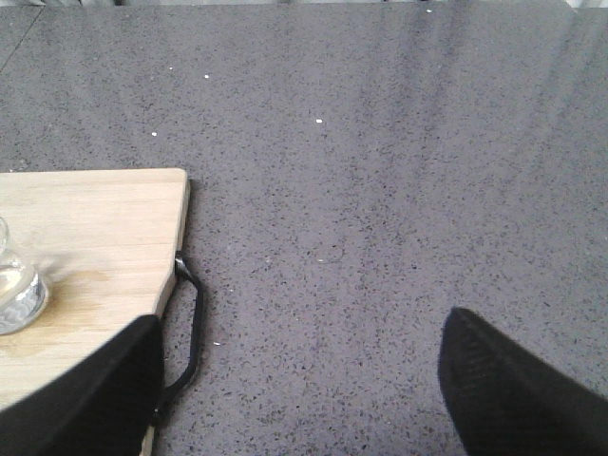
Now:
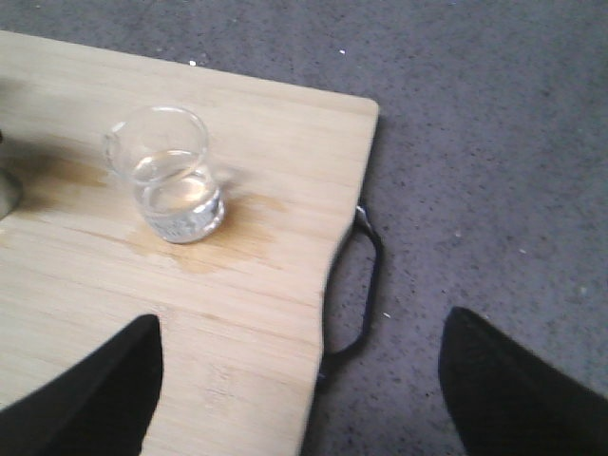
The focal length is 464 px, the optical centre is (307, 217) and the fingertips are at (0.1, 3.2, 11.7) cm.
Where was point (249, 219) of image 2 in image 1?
[74, 295]
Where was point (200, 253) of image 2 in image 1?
[29, 337]
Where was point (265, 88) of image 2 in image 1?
[80, 178]
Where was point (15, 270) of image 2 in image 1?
out of view
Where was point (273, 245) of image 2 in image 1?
[99, 311]
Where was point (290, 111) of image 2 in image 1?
[105, 193]
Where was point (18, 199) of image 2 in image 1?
out of view
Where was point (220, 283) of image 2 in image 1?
[50, 358]
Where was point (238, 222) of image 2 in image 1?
[64, 300]
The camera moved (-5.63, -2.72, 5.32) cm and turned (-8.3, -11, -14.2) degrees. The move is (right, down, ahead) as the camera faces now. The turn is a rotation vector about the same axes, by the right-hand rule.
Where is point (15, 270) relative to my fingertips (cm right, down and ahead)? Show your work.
Match in image 1: out of view, so can't triangulate
Depth by eye ≈ 25.0 cm
Right of the camera ≈ -15.5 cm
Down from the camera ≈ 2.8 cm
From the fingertips = (right, down, depth) - fingertips = (-15.5, 2.8, 25.0) - (0.1, 3.2, 11.7) = (-15.6, -0.4, 13.3) cm
Would the fingertips close on that exact spot? no
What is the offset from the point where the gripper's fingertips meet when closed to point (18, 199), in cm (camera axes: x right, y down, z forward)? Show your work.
Match in image 1: out of view, so can't triangulate
Depth by eye ≈ 27.5 cm
Right of the camera ≈ -16.9 cm
Down from the camera ≈ -1.1 cm
From the fingertips = (right, down, depth) - fingertips = (-16.9, -1.1, 27.5) - (0.1, 3.2, 11.7) = (-17.0, -4.3, 15.8) cm
Would the fingertips close on that exact spot? no
